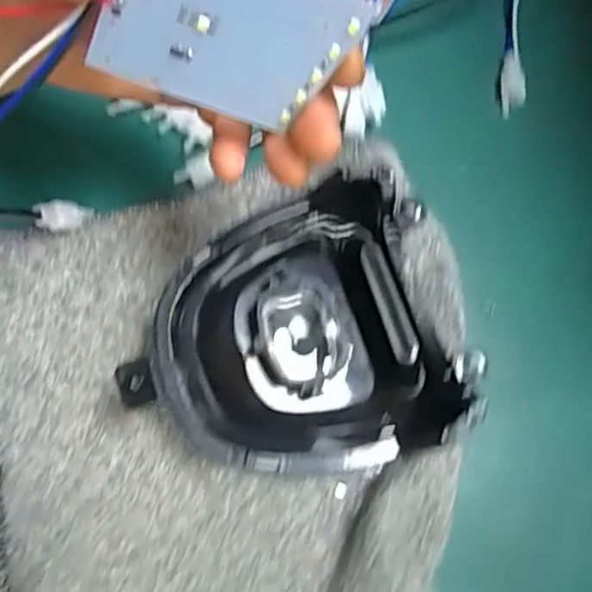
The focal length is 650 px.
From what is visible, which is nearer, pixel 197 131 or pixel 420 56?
pixel 197 131

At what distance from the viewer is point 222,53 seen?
195 mm

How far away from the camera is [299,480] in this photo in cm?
33.2

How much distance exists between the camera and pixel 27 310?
33.7 centimetres

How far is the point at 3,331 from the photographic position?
0.332 metres

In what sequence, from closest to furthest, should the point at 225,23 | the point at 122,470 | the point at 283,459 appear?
the point at 225,23, the point at 283,459, the point at 122,470

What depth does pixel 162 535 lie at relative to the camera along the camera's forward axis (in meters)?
0.322

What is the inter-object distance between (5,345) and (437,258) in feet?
0.750

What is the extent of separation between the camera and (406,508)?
313 mm

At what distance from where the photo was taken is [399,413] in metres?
0.324

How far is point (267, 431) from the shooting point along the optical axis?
0.326 meters

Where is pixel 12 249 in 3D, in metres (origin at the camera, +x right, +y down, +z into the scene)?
(-0.148, -0.025, 0.342)

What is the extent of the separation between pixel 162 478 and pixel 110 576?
0.048 m

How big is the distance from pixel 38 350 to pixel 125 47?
0.622ft

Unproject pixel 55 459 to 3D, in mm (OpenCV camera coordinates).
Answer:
(-116, 78, 324)

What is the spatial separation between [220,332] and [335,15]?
18.2cm

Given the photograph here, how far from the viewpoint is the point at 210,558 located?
322mm

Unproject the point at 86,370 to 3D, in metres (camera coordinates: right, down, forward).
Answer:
(-0.106, 0.037, 0.336)

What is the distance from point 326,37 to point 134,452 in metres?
0.225

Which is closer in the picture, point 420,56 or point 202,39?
point 202,39

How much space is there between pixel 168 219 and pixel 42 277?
71 mm

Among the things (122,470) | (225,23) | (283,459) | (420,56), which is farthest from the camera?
(420,56)

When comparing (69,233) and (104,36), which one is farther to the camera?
(69,233)
